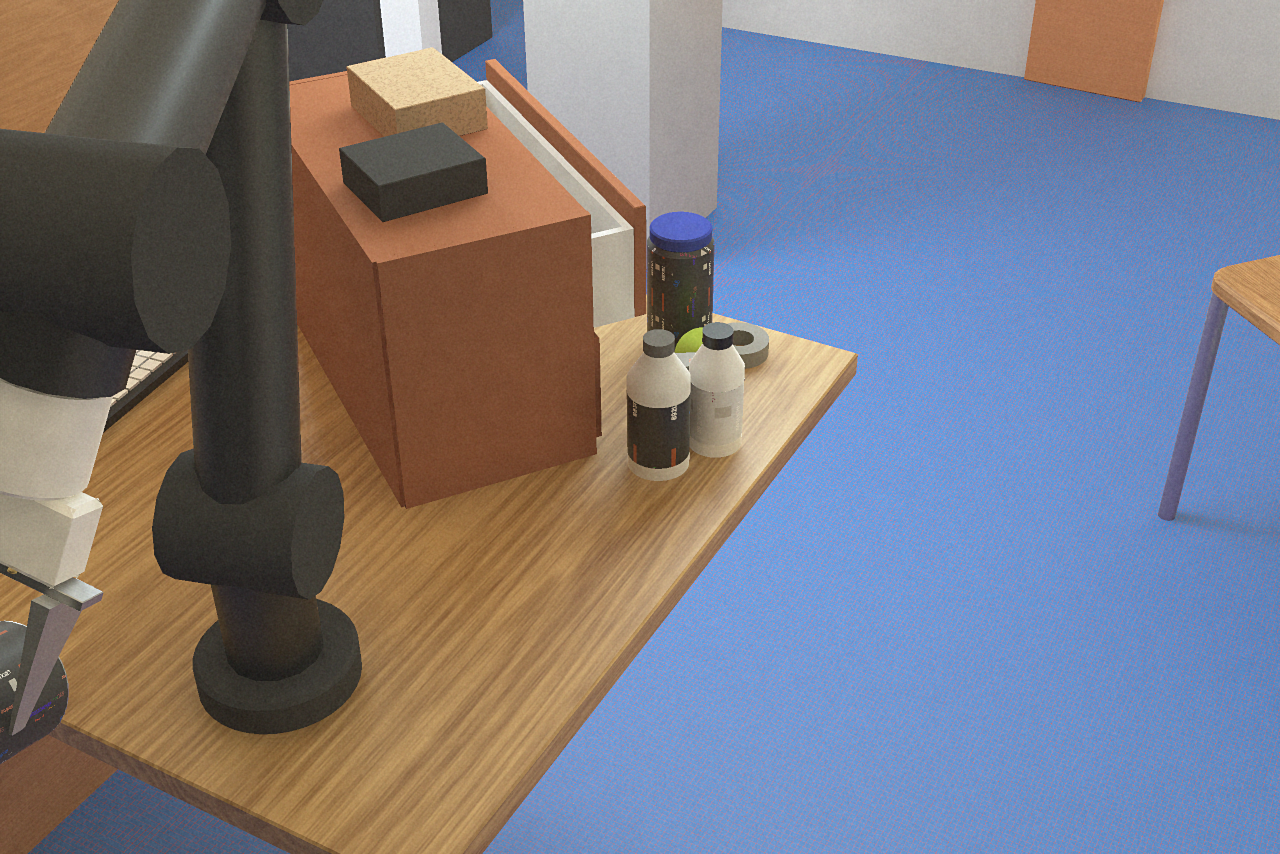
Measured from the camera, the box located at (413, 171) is five feet away.
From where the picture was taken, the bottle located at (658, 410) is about five feet away.
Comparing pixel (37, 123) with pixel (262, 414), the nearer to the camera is pixel (262, 414).
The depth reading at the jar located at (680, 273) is five feet.
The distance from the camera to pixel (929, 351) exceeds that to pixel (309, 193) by five feet.
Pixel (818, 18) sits fourteen feet from the camera.
